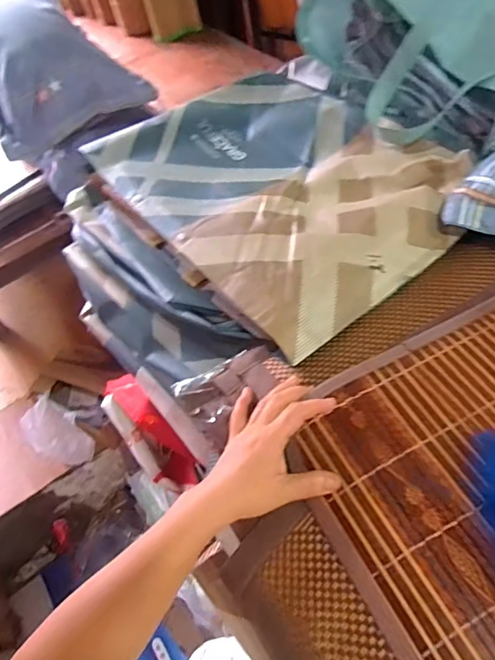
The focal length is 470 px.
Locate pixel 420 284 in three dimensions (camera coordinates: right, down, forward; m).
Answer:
(0.213, -0.056, 0.581)

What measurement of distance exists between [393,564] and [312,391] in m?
0.167

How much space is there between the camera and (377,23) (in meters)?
0.737

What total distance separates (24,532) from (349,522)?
1.266 m

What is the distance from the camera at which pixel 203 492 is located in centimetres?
42.7

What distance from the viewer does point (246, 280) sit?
1.869ft

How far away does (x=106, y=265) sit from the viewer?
72.9cm

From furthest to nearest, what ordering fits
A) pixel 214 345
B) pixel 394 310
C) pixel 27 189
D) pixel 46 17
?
pixel 27 189 > pixel 46 17 > pixel 214 345 > pixel 394 310

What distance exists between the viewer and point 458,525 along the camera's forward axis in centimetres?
38.8

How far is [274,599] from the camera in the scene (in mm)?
410

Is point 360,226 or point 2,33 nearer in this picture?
point 360,226

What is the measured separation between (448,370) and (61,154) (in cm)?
112.8

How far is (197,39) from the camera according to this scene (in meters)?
1.846

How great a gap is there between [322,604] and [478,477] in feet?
0.564

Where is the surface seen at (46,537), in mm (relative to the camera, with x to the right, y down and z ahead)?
(-613, 633, 1437)

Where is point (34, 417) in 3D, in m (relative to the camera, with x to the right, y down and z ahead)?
(-0.572, 0.236, 1.264)

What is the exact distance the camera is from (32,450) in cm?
129.5

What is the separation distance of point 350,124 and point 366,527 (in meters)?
0.616

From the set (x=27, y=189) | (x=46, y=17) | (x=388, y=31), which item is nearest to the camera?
(x=388, y=31)

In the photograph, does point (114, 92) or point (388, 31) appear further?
point (114, 92)

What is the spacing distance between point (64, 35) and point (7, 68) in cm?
14.7

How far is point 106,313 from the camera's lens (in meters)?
0.748

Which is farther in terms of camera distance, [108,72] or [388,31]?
[108,72]
